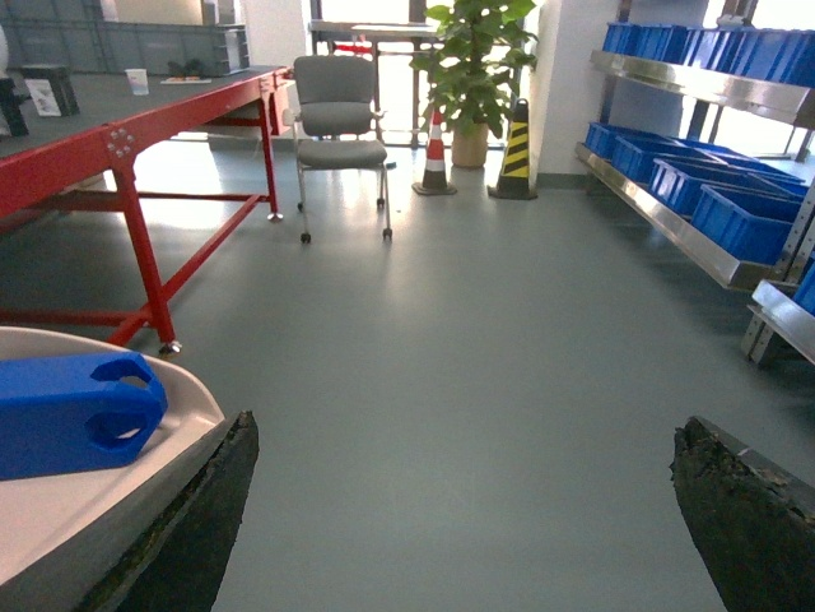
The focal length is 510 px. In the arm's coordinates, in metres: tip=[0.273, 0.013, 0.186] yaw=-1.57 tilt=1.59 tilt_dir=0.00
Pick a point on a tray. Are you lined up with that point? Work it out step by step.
Tray: at (78, 510)
Spot straight below the gripper: below the picture
Offset right in the picture ≈ -0.170 m
Offset up in the picture ≈ 0.084 m
Picture right, in the arm's axes = (cos(yaw), sin(yaw)) = (cos(-1.57), sin(-1.57)) = (0.001, -1.000)
Picture up, in the arm's axes = (-sin(yaw), cos(yaw)) = (1.000, 0.001)
Move = offset right * picture right + offset up * picture up = -0.170 * (0.001, -1.000) + 0.084 * (1.000, 0.001) = (0.084, 0.170) m
New position = tip + move = (0.273, 0.013) + (0.084, 0.170) = (0.357, 0.183) m
Distance to move = sqrt(0.084^2 + 0.170^2) = 0.190 m
Lined up (within 0.02 m)? 0.190 >= 0.02, so no
